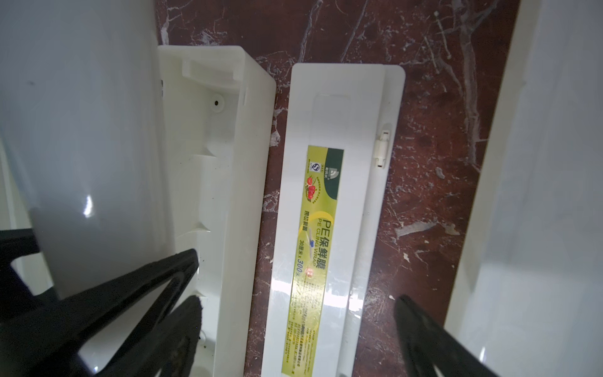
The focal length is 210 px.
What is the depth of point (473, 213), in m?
0.176
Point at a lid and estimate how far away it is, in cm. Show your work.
Pixel: (328, 209)
Endpoints: (278, 215), (377, 225)
Apparent size = sqrt((377 - 278)^2 + (225 - 215)^2) = 100 px
Real size ≈ 8.7 cm
Distance = focal length * real size / apparent size = 210 * 8.7 / 100 = 18.3 cm
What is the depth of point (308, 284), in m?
0.195
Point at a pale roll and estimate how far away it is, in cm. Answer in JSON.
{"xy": [94, 138], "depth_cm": 9.1}
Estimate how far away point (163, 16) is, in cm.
25.3
